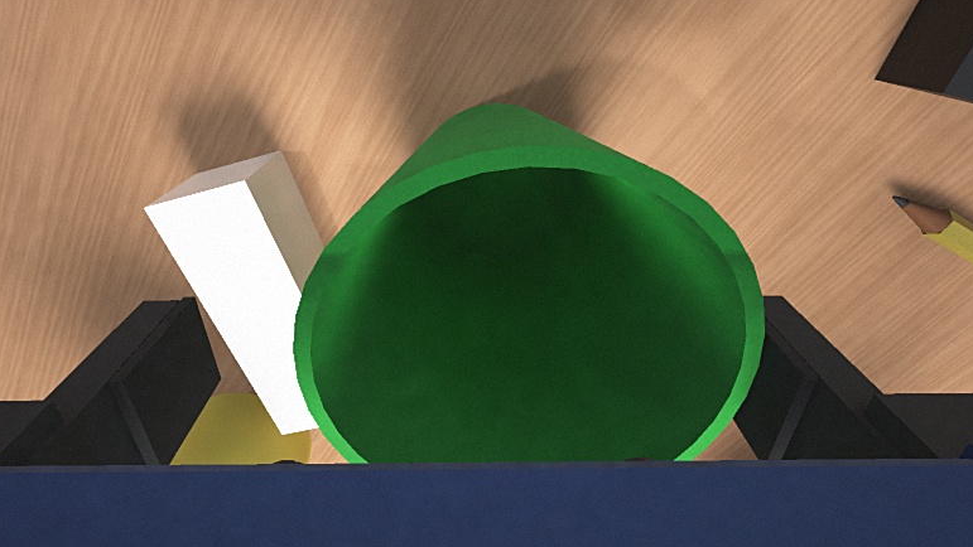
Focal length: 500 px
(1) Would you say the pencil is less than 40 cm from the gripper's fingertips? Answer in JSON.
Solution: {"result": true}
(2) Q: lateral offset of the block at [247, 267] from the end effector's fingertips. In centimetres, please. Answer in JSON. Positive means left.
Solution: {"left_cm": 6.7}
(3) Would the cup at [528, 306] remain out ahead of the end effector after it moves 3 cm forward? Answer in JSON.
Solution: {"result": true}
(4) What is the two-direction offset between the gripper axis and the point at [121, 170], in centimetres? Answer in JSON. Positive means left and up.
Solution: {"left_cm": 11.8, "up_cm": 0.7}
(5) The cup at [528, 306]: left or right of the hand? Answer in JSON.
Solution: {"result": "right"}
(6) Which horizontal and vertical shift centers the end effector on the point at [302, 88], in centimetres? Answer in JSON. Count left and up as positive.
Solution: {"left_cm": 5.1, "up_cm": 3.4}
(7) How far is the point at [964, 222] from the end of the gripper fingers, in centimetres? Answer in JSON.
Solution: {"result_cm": 19.0}
